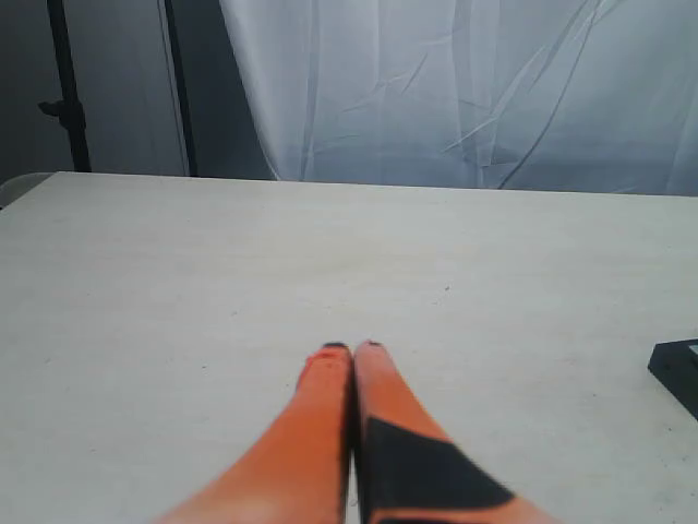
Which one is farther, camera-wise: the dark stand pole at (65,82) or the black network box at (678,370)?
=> The dark stand pole.
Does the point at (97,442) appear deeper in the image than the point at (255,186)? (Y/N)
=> N.
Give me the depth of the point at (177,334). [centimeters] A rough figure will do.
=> 43 cm.
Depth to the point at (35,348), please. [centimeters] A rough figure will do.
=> 42 cm.
